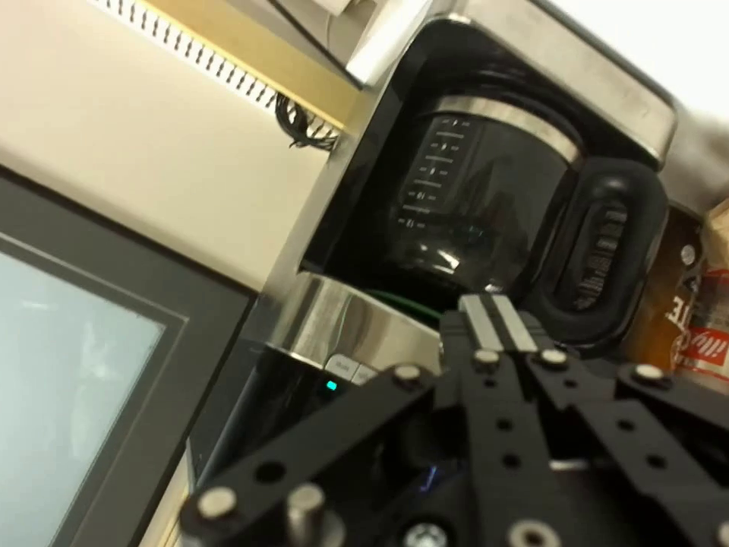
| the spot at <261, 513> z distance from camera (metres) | 0.08 |
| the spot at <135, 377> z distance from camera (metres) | 0.66 |
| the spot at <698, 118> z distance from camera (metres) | 0.40 |
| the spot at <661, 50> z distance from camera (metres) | 0.36 |
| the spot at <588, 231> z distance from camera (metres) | 0.35 |
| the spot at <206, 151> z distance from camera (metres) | 0.69 |
